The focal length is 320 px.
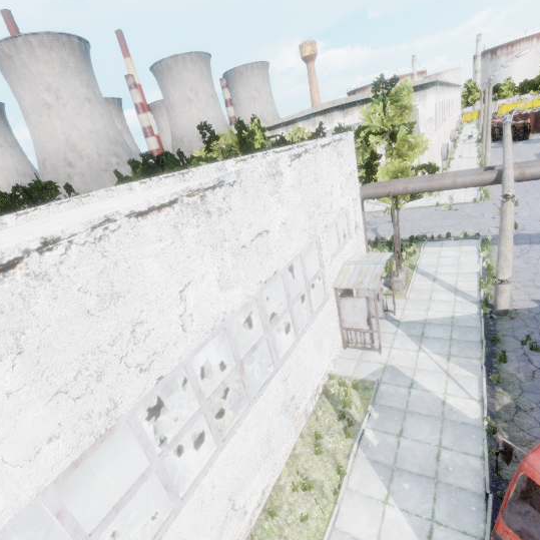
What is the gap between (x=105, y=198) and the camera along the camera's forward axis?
23522 mm

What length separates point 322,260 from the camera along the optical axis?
11.3 meters

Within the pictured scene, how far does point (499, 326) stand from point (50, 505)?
14521mm

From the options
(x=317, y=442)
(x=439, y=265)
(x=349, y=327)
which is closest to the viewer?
(x=317, y=442)

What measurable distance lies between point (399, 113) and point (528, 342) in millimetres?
12015

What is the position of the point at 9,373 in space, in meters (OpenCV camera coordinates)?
(-2.96, 1.18, 3.56)

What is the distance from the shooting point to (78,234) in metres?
4.24

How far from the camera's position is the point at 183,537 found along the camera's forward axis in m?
5.75

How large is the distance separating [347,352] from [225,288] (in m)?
8.01

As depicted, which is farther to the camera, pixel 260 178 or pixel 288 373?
pixel 288 373

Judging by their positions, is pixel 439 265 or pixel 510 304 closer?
pixel 510 304

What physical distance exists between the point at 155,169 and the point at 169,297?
98.3ft

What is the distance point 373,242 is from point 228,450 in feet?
64.9

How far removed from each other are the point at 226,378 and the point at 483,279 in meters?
13.7

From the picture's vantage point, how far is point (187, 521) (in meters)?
5.84

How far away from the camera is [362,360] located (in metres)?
12.4

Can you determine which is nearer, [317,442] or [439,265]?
[317,442]

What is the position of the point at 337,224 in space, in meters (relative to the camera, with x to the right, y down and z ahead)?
(2.61, -1.74, 12.59)

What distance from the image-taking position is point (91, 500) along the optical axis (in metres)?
9.16

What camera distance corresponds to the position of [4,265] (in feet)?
11.7

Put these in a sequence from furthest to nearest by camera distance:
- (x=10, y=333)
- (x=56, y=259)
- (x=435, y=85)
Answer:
(x=435, y=85) → (x=56, y=259) → (x=10, y=333)

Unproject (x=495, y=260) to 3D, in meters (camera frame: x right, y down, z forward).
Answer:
(12.03, -0.45, 17.28)

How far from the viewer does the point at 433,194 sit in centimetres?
3201
